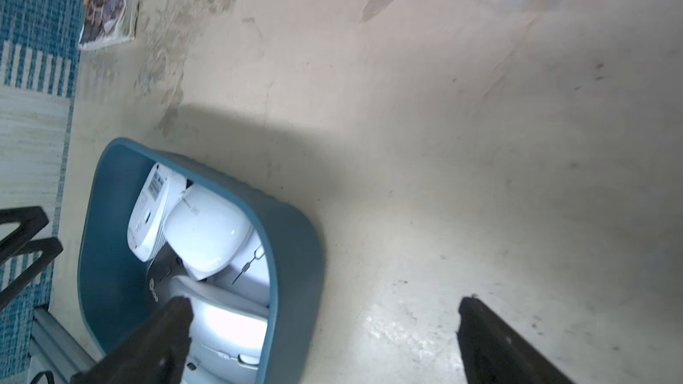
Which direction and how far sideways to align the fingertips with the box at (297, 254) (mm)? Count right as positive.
-17
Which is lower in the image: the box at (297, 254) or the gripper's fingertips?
the gripper's fingertips
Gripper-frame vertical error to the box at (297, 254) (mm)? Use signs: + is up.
-39
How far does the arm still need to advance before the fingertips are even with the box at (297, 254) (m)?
0.065
